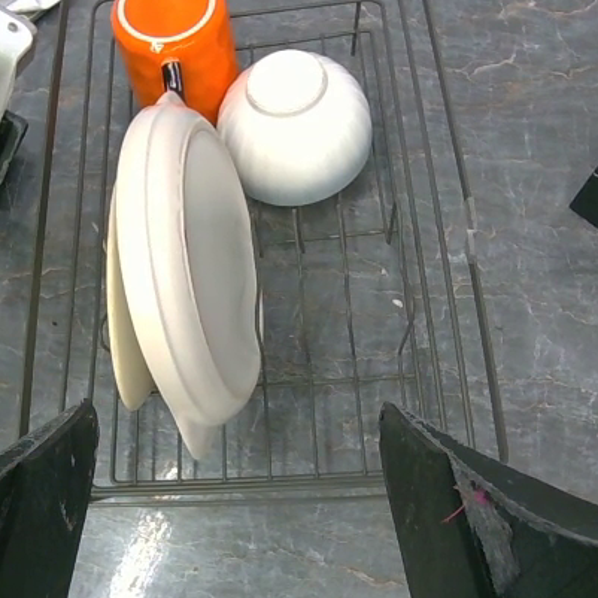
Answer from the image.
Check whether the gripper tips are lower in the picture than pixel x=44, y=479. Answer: no
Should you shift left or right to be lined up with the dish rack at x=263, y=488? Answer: right
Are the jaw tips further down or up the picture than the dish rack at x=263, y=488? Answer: up
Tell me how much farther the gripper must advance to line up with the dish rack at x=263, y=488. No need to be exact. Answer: 10 cm
